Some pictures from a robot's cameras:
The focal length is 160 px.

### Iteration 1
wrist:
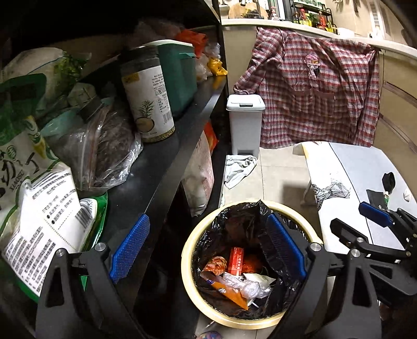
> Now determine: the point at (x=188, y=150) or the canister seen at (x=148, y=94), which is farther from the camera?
The point at (x=188, y=150)

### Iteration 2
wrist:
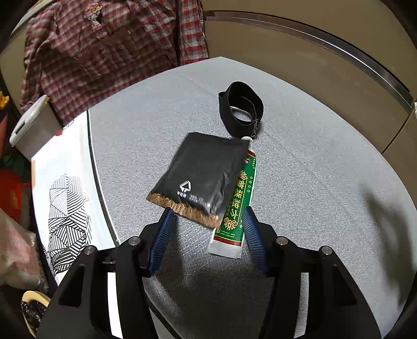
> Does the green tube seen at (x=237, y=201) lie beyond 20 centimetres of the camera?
Nope
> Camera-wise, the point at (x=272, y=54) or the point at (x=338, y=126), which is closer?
The point at (x=338, y=126)
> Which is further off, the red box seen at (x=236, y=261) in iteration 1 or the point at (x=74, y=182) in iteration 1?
The red box seen at (x=236, y=261) in iteration 1
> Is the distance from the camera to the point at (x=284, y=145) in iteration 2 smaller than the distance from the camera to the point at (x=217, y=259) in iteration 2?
Nope
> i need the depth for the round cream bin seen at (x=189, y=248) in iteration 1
About 28.7 centimetres
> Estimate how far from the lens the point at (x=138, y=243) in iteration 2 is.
About 7.2 centimetres
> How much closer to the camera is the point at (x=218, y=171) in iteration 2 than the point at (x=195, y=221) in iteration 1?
40.5 centimetres
